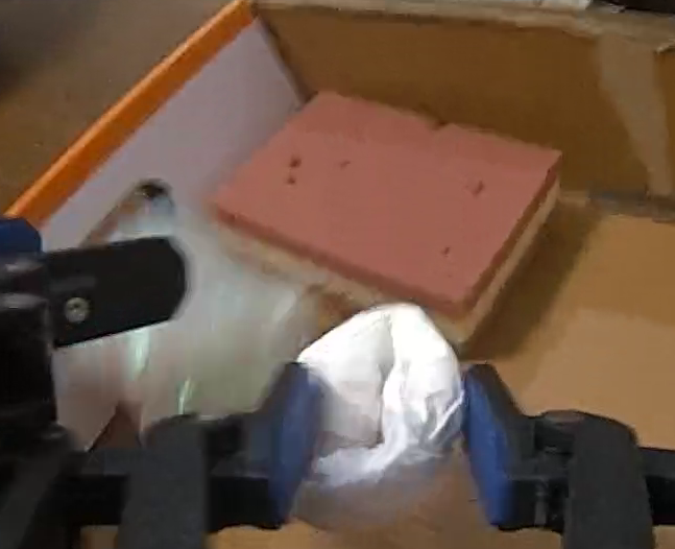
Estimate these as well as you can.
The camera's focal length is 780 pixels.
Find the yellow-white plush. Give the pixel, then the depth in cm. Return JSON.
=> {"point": null, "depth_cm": null}
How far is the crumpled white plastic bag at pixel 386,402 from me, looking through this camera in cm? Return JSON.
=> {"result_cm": 13.8}
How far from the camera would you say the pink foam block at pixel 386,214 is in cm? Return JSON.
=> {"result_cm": 23.8}
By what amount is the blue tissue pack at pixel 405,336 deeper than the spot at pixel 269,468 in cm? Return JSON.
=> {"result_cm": null}
